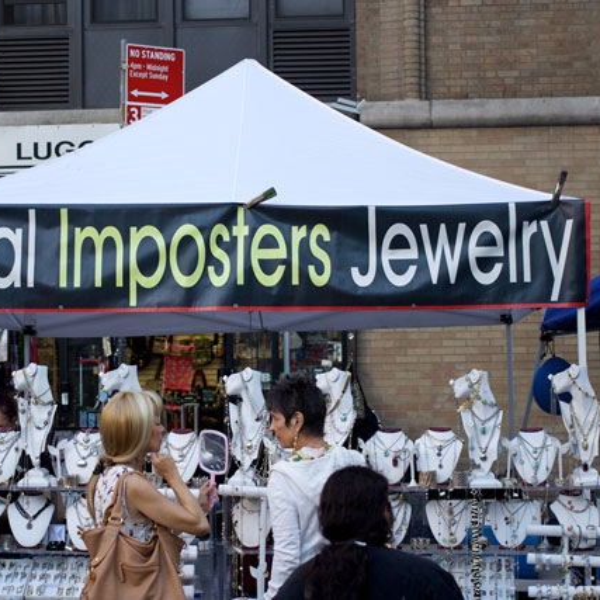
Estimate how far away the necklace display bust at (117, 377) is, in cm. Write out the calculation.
Edges: (99, 379), (138, 379)
Physical size: about 22.4 cm
Apparent size = 138 - 99 = 39 px
Focal length: about 960 px
Depth = focal length * physical size / apparent size = 960 * 22.4 / 39 = 551.4 cm
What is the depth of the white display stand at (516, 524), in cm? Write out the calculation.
Edges: (486, 519), (541, 519)
Physical size: about 31.5 cm
Apparent size = 541 - 486 = 55 px
Depth = focal length * physical size / apparent size = 960 * 31.5 / 55 = 549.8 cm
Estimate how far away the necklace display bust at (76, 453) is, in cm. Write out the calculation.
Edges: (81, 430), (81, 483)
Physical size: about 29.5 cm
Apparent size = 483 - 430 = 53 px
Depth = focal length * physical size / apparent size = 960 * 29.5 / 53 = 534.3 cm
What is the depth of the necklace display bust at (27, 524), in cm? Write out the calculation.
Edges: (30, 495), (30, 548)
Physical size: about 30.5 cm
Apparent size = 548 - 495 = 53 px
Depth = focal length * physical size / apparent size = 960 * 30.5 / 53 = 552.5 cm
